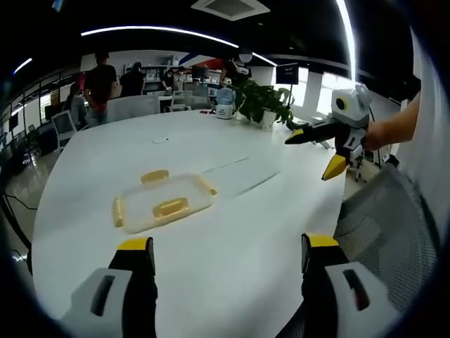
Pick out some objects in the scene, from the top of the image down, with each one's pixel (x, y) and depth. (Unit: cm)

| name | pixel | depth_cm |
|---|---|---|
| black monitor | [288, 74] | 182.5 |
| white office chair | [178, 101] | 255.4 |
| green potted plant | [261, 105] | 75.3 |
| white office chair | [127, 107] | 84.6 |
| small white object | [223, 111] | 92.2 |
| small white object | [268, 118] | 76.9 |
| small white object | [159, 140] | 51.5 |
| clear plastic container | [161, 200] | 25.8 |

